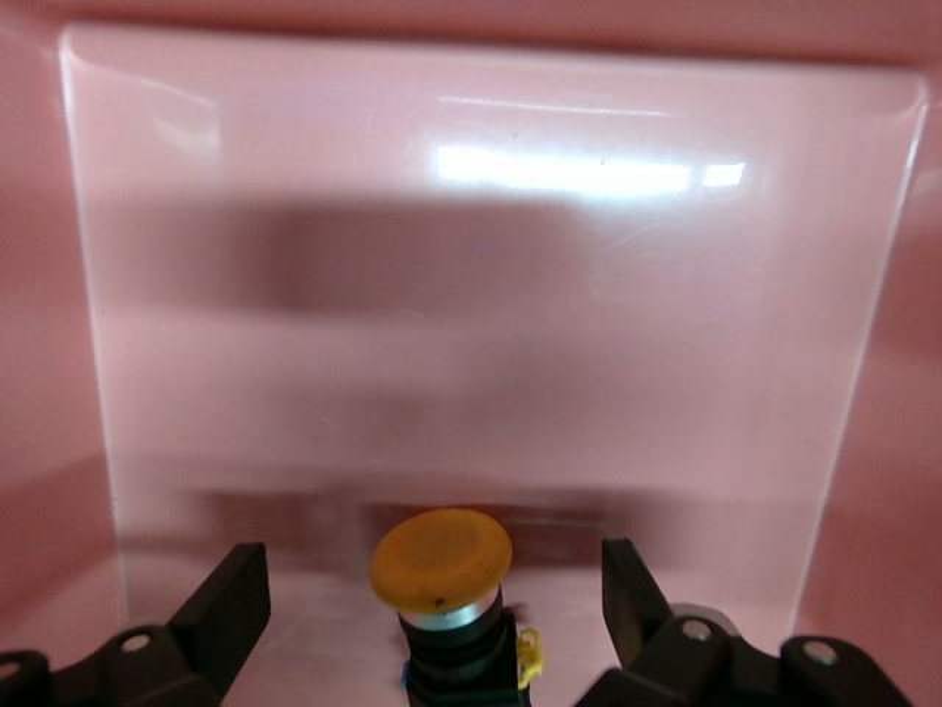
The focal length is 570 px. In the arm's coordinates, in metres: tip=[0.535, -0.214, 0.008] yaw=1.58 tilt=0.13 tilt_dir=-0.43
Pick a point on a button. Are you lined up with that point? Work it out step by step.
Button: pixel (443, 557)
Where the gripper would land: (437, 563)
Gap right in the image ≈ 0.002 m
Gap up in the image ≈ 0.004 m
Image right, in the arm's axes = (cos(yaw), sin(yaw)) = (cos(1.58), sin(1.58)) = (-0.009, 1.000)
Image up, in the arm's axes = (-sin(yaw), cos(yaw)) = (-1.000, -0.009)
Move = gap right · image right + gap up · image up = 0.002 · (-0.009, 1.000) + 0.004 · (-1.000, -0.009) = (-0.004, 0.002) m
Goal = tip + move = (0.535, -0.214) + (-0.004, 0.002) = (0.531, -0.212) m
Length of the move = √((-0.004)² + 0.002²) = 0.004 m
Lined up (within 0.02 m)? 0.004 < 0.02, so yes
